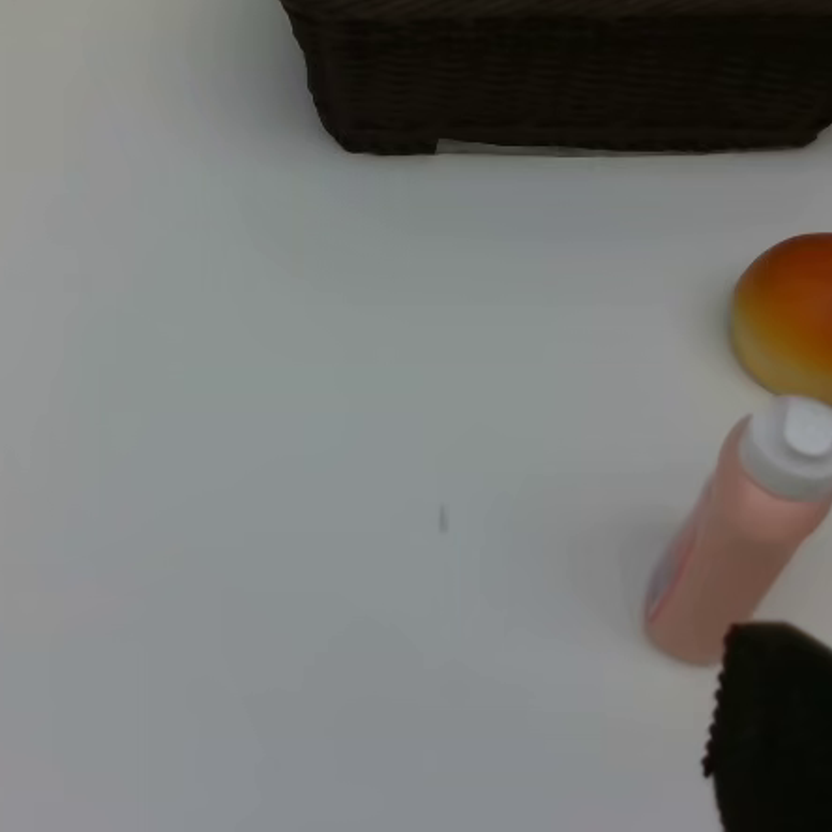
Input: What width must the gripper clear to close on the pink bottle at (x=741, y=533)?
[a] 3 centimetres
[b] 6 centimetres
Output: a
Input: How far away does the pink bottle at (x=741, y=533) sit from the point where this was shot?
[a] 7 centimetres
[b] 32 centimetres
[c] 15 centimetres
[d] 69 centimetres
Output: b
